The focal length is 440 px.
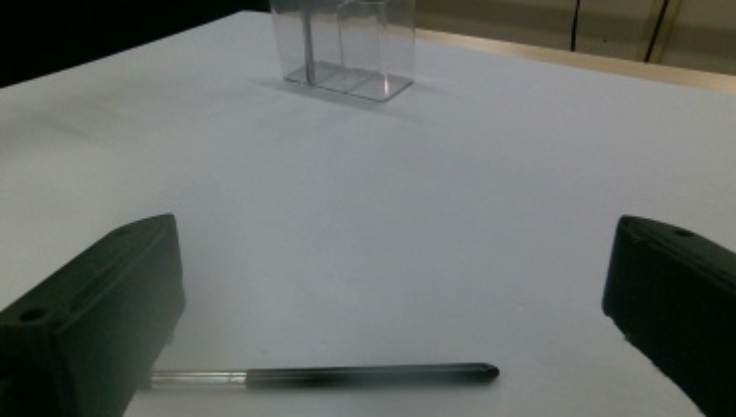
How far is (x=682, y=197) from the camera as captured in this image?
263 mm

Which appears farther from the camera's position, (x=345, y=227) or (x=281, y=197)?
(x=281, y=197)

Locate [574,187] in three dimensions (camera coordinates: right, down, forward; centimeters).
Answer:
(12.9, -1.3, 27.7)

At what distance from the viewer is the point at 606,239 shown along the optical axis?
0.24 meters

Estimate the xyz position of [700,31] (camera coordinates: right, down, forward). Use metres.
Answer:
(0.916, -0.490, 1.217)

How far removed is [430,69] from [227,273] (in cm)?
30.6

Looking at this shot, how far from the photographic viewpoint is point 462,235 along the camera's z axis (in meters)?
0.25

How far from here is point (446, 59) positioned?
1.517ft

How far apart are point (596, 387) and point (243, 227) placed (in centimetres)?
19.7

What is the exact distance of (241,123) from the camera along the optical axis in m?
0.38

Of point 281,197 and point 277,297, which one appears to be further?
point 281,197

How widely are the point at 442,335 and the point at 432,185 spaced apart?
11.6 cm

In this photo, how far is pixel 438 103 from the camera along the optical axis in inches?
15.03

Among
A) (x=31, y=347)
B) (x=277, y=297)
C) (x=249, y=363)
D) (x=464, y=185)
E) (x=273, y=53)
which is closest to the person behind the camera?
(x=31, y=347)

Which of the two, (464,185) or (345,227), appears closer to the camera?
(345,227)

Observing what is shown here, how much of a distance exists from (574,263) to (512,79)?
0.787 feet

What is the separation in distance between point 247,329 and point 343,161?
0.15 meters

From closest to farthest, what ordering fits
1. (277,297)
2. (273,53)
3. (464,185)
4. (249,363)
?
(249,363)
(277,297)
(464,185)
(273,53)

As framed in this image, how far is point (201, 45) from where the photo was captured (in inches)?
22.07

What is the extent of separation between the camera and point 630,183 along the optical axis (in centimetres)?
27.6

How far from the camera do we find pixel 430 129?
347 mm

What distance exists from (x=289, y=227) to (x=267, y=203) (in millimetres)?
31

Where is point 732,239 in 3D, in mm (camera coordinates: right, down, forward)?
(191, 16, 234)
